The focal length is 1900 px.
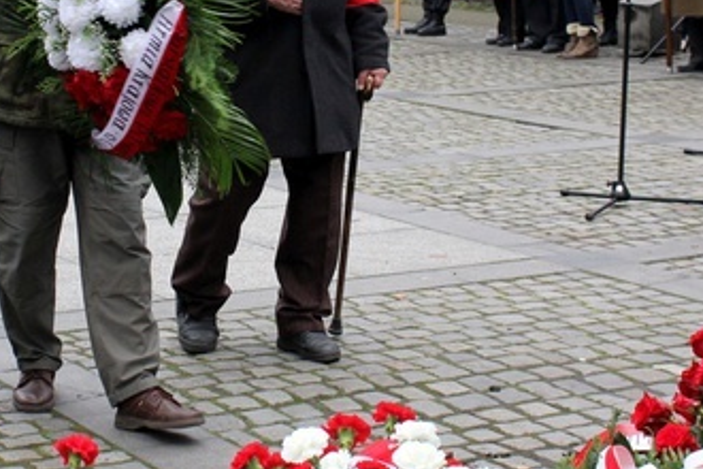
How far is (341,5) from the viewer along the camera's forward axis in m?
6.60

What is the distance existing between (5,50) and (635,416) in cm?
218

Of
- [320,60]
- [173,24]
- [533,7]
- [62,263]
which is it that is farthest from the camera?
[533,7]

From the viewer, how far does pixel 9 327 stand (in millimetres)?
5869

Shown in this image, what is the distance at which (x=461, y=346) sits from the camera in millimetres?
6776

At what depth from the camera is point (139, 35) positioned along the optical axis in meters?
5.08

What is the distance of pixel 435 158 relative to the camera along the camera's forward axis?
442 inches

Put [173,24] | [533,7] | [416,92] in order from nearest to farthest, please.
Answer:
[173,24]
[416,92]
[533,7]

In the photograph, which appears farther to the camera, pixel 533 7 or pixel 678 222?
pixel 533 7

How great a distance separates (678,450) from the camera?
429 centimetres

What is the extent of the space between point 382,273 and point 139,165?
2527 mm

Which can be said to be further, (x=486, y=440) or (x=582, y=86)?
(x=582, y=86)

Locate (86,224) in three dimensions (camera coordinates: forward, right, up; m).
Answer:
(5.68, -0.80, 0.03)

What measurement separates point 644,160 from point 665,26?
6050 millimetres

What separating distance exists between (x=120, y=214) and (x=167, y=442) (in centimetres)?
69

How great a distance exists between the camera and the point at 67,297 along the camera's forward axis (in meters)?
7.43

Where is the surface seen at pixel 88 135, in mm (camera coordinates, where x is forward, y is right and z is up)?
(5582, -778, 292)

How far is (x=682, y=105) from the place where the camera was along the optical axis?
1395 cm

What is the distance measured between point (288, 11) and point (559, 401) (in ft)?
5.16

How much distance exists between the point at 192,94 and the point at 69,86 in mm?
348

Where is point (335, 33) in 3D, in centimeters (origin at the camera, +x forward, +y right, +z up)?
(660, -5, 70)

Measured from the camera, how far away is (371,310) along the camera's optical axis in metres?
7.38

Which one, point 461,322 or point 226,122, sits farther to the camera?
point 461,322
